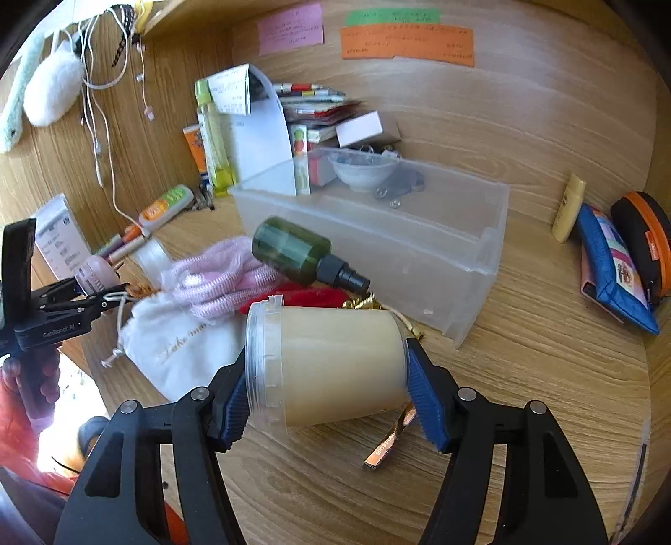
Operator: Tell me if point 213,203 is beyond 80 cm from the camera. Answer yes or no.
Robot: No.
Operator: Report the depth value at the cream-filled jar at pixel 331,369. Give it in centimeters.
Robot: Approximately 9.2 cm.
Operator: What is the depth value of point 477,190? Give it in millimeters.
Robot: Roughly 238 mm from the viewpoint.
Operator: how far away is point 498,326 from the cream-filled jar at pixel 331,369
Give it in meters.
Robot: 0.172 m
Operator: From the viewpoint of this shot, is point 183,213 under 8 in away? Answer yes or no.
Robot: No.
